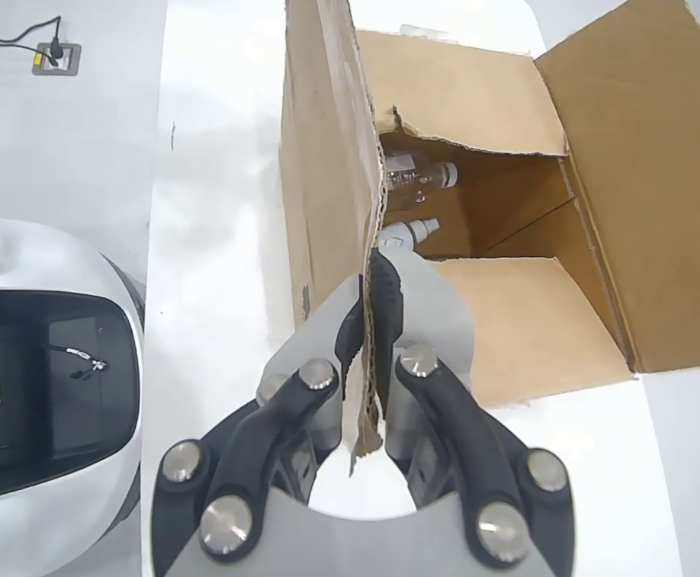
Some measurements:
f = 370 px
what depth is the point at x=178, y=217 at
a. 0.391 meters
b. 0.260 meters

a

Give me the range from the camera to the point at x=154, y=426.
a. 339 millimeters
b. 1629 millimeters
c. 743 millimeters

a

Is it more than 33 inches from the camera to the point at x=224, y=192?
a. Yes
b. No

b

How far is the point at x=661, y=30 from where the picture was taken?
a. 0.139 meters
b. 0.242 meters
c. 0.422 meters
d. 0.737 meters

b

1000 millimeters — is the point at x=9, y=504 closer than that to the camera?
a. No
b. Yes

b

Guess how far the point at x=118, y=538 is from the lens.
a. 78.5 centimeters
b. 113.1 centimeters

a

